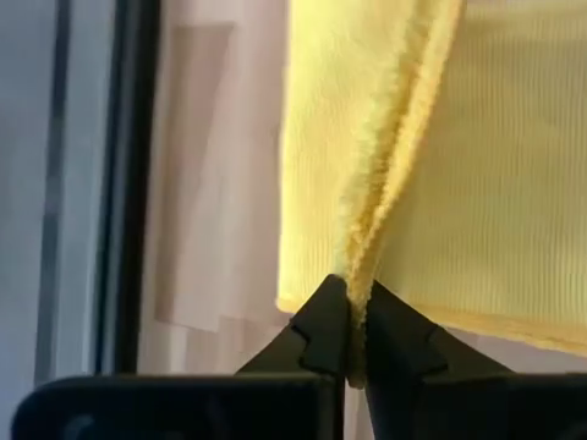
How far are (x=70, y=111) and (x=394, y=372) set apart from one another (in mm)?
257

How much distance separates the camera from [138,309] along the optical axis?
0.23m

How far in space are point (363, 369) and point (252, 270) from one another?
127 millimetres

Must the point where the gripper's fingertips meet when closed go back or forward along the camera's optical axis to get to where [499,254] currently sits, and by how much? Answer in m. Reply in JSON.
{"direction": "forward", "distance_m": 0.044}

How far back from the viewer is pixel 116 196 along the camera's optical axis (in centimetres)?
22.3

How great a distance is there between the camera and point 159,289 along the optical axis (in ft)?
0.76

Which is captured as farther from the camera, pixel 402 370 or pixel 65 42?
pixel 65 42

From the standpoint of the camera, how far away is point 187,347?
8.84 inches

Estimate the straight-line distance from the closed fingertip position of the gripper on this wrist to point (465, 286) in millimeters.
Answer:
73

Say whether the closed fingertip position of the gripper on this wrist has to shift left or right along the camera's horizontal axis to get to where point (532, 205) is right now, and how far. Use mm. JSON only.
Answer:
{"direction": "right", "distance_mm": 77}

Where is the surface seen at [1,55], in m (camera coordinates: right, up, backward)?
(-0.197, 0.111, -0.277)

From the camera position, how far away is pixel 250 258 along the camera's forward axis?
21.0 centimetres

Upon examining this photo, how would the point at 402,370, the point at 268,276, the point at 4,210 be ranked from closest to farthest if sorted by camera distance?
the point at 402,370 → the point at 268,276 → the point at 4,210

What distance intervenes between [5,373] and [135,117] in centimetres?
20.1

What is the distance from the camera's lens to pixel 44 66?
0.26m

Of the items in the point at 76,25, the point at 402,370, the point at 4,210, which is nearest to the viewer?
the point at 402,370

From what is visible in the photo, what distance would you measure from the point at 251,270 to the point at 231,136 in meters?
0.07

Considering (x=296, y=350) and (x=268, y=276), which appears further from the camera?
(x=268, y=276)

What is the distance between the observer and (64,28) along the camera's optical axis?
0.828ft

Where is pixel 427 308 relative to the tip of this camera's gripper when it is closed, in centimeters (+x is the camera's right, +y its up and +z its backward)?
(4.0, -1.7, -5.4)

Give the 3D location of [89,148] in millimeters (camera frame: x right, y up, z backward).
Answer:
(-120, 42, -239)

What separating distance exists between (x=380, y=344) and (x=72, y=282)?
232 millimetres

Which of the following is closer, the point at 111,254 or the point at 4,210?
the point at 111,254

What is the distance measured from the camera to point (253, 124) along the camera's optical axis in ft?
0.69

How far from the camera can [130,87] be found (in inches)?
8.73

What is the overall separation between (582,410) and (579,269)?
136 millimetres

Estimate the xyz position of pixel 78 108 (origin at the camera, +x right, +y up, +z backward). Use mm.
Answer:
(-130, 68, -246)
